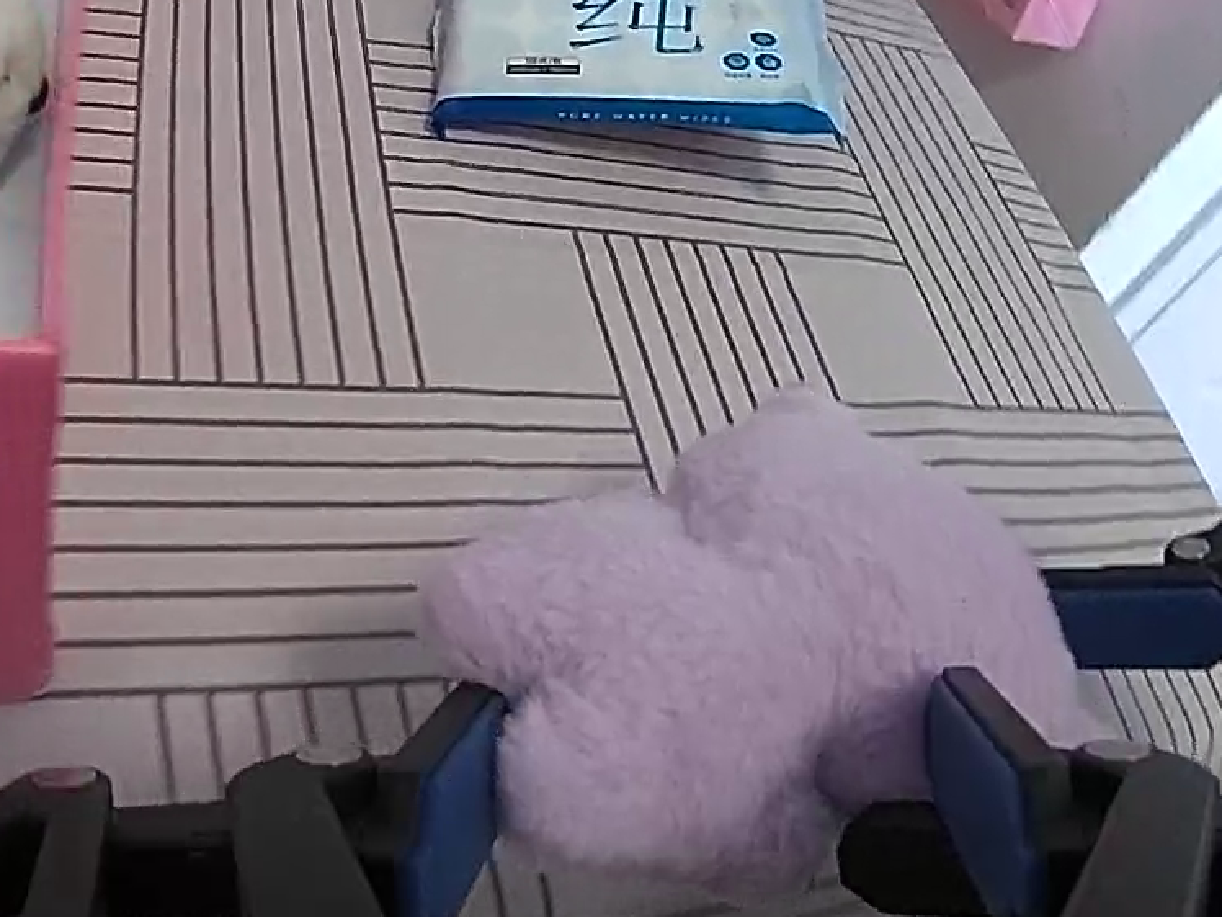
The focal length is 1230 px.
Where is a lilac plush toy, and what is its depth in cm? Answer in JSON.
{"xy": [711, 666], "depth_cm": 15.2}
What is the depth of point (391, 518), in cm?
26.3
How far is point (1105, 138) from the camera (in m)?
1.014
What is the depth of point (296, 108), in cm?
32.7
